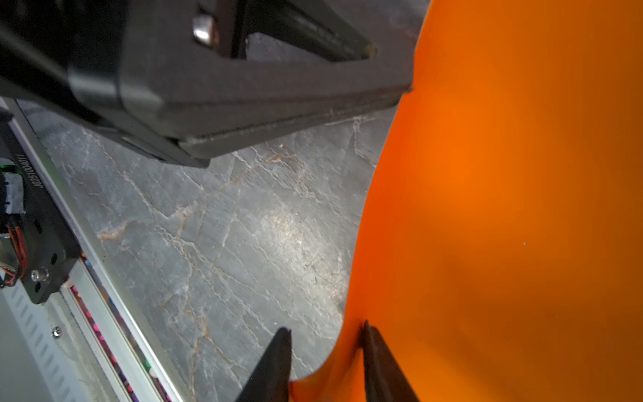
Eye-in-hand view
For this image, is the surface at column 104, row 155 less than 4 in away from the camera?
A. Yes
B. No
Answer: B.
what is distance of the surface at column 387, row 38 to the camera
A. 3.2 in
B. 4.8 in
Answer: A.
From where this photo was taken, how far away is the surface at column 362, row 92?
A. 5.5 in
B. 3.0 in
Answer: B.
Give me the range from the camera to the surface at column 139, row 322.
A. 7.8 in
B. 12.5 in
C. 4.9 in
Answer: A.
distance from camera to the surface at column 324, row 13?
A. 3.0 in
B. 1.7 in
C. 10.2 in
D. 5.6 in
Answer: A.
